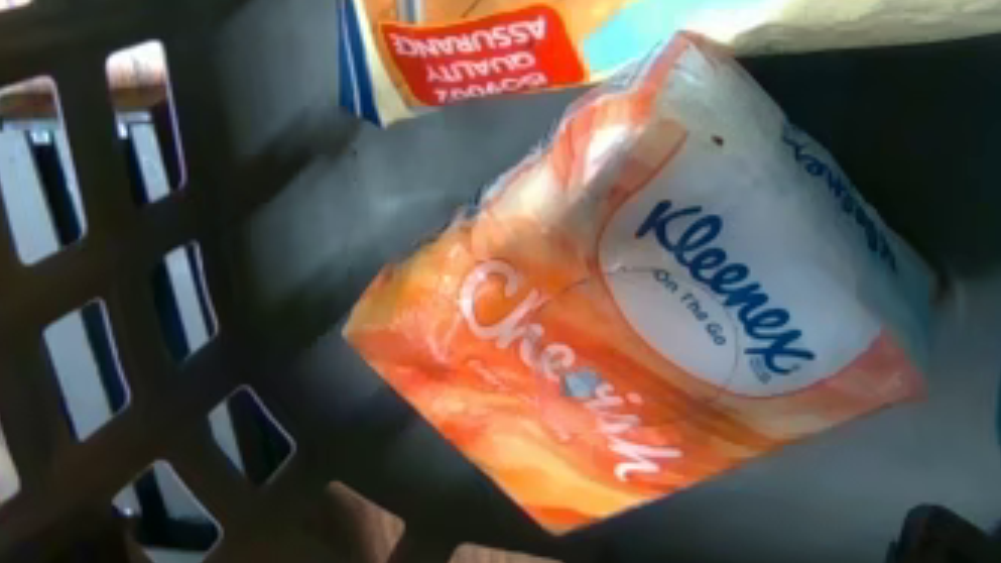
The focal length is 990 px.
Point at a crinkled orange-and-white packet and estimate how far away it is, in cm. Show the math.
Location: (657, 316)
Endpoints: (518, 166), (765, 448)
Span in pixels = sqrt((765 - 518)^2 + (448 - 166)^2) = 375 px
Physical span ≈ 5.2 cm
Distance from the camera = focal length * physical span / span in pixels = 990 * 5.2 / 375 = 13.7 cm
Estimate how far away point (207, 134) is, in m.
0.166
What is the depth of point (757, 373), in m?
0.128
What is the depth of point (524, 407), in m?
0.148
